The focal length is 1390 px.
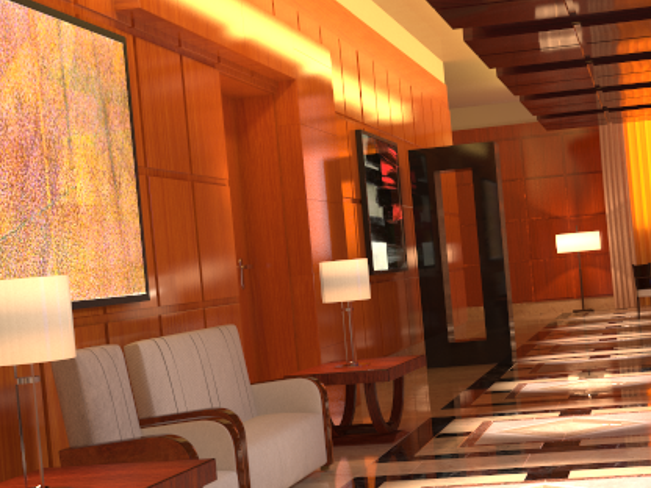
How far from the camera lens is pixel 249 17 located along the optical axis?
32.4 ft

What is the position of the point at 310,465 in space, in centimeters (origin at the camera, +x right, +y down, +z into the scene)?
(-8, 126, 785)

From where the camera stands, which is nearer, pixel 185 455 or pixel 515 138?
pixel 185 455

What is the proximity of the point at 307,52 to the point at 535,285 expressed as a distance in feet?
53.0

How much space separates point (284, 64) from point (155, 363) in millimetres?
4252

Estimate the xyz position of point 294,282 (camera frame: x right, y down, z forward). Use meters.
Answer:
(-0.24, 0.31, 11.05)

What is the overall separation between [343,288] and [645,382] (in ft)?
12.3

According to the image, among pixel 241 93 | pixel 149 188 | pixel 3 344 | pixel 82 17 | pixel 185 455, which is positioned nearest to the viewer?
pixel 3 344

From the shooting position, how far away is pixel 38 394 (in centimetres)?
637

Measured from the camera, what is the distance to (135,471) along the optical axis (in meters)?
5.10

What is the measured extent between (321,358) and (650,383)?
2.92m

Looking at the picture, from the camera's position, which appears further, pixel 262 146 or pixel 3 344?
pixel 262 146

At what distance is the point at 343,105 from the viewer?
1341cm

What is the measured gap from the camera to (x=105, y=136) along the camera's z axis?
731cm

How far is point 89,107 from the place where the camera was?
7.15m

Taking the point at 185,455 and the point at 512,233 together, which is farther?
the point at 512,233

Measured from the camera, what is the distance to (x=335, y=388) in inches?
448

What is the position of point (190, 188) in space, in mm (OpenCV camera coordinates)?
(-840, -343, 8726)

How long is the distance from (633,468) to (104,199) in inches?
124

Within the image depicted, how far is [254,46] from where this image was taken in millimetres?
9929

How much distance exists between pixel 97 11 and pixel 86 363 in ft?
7.93

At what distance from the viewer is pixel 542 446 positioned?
8536 millimetres

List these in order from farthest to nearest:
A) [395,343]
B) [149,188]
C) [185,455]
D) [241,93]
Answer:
[395,343]
[241,93]
[149,188]
[185,455]
